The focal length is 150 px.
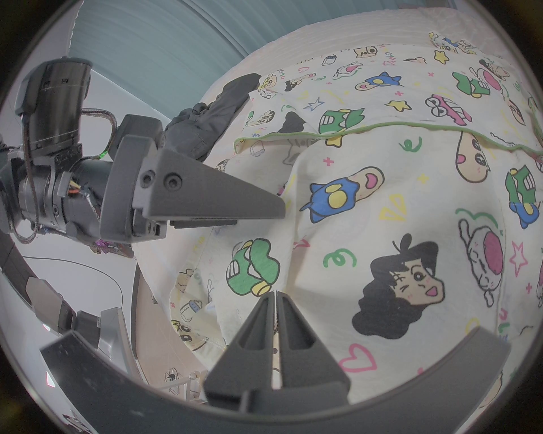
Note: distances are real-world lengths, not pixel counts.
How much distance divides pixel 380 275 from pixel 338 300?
30 mm

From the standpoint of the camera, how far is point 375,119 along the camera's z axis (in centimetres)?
9.2

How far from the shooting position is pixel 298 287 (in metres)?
0.097

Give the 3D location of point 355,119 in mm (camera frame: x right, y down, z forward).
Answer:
(77, -88, 106)

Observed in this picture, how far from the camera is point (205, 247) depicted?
0.577ft

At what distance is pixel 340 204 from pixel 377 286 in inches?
2.20

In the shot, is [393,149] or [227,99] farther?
[227,99]

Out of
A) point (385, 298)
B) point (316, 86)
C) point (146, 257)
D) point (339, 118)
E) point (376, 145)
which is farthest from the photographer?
point (146, 257)

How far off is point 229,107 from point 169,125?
231 millimetres

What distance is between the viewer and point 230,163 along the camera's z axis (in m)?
0.183

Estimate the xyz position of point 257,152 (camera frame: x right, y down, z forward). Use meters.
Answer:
(-0.017, -0.083, 0.177)

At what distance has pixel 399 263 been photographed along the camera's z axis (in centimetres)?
6.7

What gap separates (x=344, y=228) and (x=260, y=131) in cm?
15.2

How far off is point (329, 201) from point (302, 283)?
0.060 meters

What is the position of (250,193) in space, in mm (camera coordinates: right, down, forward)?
(-10, -12, 72)

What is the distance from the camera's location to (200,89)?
4.186 ft

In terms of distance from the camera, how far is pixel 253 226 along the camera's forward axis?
0.455 feet

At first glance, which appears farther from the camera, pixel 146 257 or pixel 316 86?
pixel 146 257

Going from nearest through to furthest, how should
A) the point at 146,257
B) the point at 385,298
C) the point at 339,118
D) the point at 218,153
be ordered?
the point at 385,298 < the point at 339,118 < the point at 218,153 < the point at 146,257

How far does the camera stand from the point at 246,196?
70 mm

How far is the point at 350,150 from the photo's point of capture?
0.100 metres

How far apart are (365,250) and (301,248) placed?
4.5 centimetres

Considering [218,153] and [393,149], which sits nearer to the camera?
[393,149]
